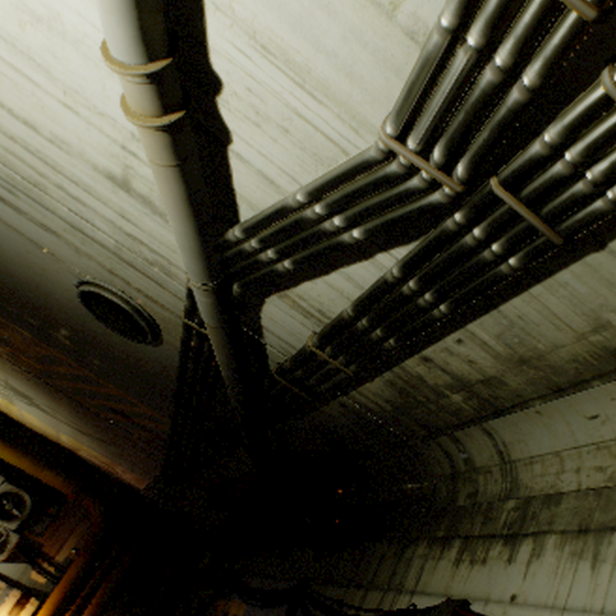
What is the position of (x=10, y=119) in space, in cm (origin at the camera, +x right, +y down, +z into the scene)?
(-182, -113, 422)

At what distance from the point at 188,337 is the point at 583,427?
3.24 m

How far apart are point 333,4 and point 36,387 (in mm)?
9812

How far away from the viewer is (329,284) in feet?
12.5

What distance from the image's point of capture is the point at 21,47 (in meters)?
3.59

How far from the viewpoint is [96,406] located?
9701mm

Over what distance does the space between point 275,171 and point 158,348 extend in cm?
343

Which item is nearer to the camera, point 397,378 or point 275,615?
point 397,378

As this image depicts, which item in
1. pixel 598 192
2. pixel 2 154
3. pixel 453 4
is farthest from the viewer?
pixel 2 154

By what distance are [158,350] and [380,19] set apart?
15.0ft

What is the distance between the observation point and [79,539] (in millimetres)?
14542

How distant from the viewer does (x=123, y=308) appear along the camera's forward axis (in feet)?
18.6

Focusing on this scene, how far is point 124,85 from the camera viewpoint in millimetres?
2927

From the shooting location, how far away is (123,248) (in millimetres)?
4872

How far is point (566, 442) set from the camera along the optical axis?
360 cm

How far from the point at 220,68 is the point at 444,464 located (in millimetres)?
3421

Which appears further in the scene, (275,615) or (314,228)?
(275,615)

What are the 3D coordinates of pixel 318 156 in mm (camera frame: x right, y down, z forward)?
(72, -701, 3033)

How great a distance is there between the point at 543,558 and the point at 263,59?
302cm

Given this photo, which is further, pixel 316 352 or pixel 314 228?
pixel 316 352

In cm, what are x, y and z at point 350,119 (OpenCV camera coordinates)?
(21, -80, 276)

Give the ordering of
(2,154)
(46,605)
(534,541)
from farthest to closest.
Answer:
(46,605), (2,154), (534,541)

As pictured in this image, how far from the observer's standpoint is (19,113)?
4.11 m
